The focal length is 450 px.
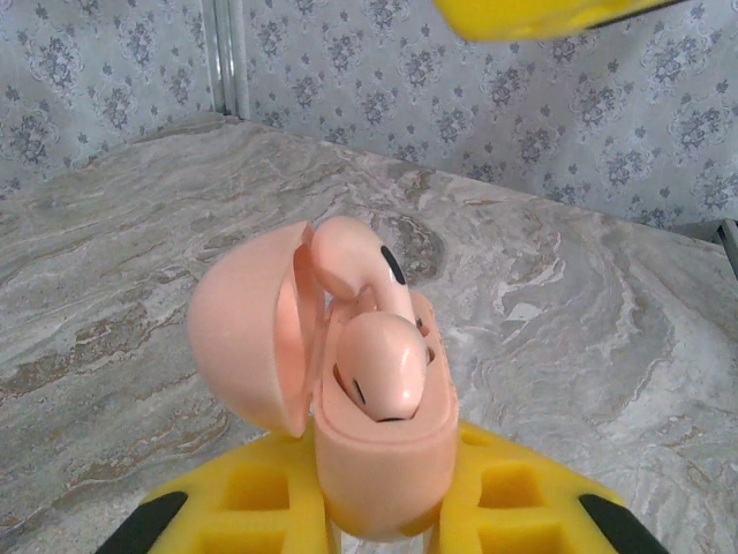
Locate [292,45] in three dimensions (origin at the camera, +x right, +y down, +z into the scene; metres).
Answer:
(-0.120, -0.339, 0.657)

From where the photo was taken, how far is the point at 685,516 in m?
0.261

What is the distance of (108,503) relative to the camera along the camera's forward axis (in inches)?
9.27

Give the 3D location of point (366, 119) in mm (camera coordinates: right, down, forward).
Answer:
(-13, -237, 677)

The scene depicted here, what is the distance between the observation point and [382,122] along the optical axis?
671mm

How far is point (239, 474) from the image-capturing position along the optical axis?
0.222 feet

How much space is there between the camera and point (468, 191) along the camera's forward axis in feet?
1.810

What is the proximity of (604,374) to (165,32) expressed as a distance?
25.70 inches

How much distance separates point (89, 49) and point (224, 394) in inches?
23.80

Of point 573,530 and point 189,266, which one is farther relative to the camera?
point 189,266

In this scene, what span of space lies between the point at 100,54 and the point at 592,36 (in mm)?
569

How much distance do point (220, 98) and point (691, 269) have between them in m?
0.686

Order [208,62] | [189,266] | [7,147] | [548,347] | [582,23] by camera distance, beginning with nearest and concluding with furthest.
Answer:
1. [582,23]
2. [548,347]
3. [189,266]
4. [7,147]
5. [208,62]

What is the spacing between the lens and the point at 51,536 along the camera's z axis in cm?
22.1

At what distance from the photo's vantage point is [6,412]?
26.9 centimetres

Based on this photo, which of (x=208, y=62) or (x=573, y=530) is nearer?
(x=573, y=530)

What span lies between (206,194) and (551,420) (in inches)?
15.61

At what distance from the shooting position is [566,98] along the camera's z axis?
56.0 cm

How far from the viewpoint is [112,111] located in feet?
1.819

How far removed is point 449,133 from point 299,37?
10.10 inches

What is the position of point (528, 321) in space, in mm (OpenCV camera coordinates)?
(129, 37, 379)

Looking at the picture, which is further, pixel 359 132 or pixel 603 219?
pixel 359 132

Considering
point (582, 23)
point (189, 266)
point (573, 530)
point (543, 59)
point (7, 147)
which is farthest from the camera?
point (543, 59)
